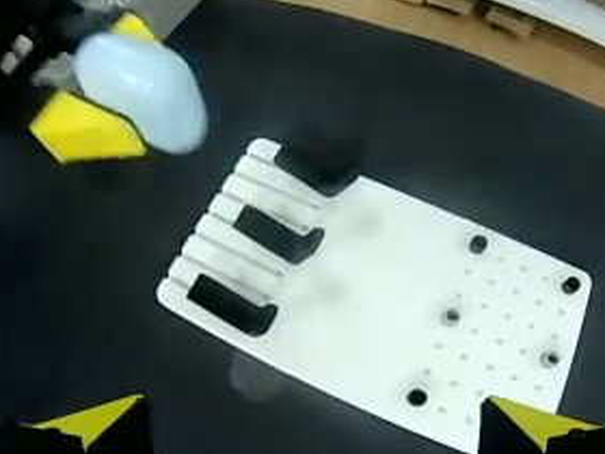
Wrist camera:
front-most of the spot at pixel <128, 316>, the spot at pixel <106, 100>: The spot at pixel <106, 100>.
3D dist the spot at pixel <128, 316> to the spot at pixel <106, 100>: 21.8 centimetres.
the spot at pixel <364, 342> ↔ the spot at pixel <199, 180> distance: 18.7 centimetres.
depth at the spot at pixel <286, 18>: 46.1 centimetres.
